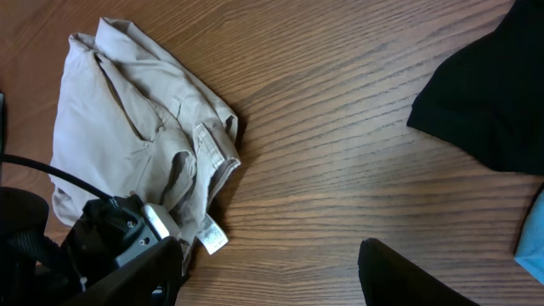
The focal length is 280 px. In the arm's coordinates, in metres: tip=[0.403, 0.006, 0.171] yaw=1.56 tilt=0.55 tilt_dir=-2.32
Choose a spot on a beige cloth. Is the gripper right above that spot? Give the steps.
Beige cloth: pixel (146, 127)
Spot straight below the gripper: (350, 176)
Offset right in the picture ≈ -0.220 m
Offset up in the picture ≈ 0.047 m
Picture right, in the arm's axes = (cos(yaw), sin(yaw)) = (cos(1.56), sin(1.56)) = (0.011, 1.000)
Picture up, in the arm's axes = (-sin(yaw), cos(yaw)) = (-1.000, 0.011)
Move = offset right * picture right + offset up * picture up = -0.220 * (0.011, 1.000) + 0.047 * (-1.000, 0.011) = (-0.049, -0.219) m
Goal = tip + move = (0.403, 0.006) + (-0.049, -0.219) = (0.354, -0.213) m
Length of the move = sqrt((-0.049)^2 + (-0.219)^2) = 0.224 m
Lined up (within 0.02 m)? 0.224 >= 0.02, so no
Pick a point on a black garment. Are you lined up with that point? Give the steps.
Black garment: pixel (478, 105)
Spot straight below the gripper: (350, 176)
Offset right in the picture ≈ 0.094 m
Offset up in the picture ≈ 0.062 m
Picture right, in the arm's axes = (cos(yaw), sin(yaw)) = (cos(1.56), sin(1.56)) = (0.011, 1.000)
Picture up, in the arm's axes = (-sin(yaw), cos(yaw)) = (-1.000, 0.011)
Move = offset right * picture right + offset up * picture up = 0.094 * (0.011, 1.000) + 0.062 * (-1.000, 0.011) = (-0.061, 0.095) m
Goal = tip + move = (0.403, 0.006) + (-0.061, 0.095) = (0.342, 0.101) m
Length of the move = sqrt((-0.061)^2 + 0.095^2) = 0.113 m
Lined up (within 0.02 m)? 0.113 >= 0.02, so no
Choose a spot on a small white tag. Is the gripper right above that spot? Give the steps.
Small white tag: pixel (210, 235)
Spot straight below the gripper: (350, 176)
Offset right in the picture ≈ -0.155 m
Offset up in the picture ≈ -0.079 m
Picture right, in the arm's axes = (cos(yaw), sin(yaw)) = (cos(1.56), sin(1.56)) = (0.011, 1.000)
Picture up, in the arm's axes = (-sin(yaw), cos(yaw)) = (-1.000, 0.011)
Move = offset right * picture right + offset up * picture up = -0.155 * (0.011, 1.000) + (-0.079) * (-1.000, 0.011) = (0.077, -0.156) m
Goal = tip + move = (0.403, 0.006) + (0.077, -0.156) = (0.480, -0.150) m
Length of the move = sqrt(0.077^2 + (-0.156)^2) = 0.174 m
Lined up (within 0.02 m)? 0.174 >= 0.02, so no
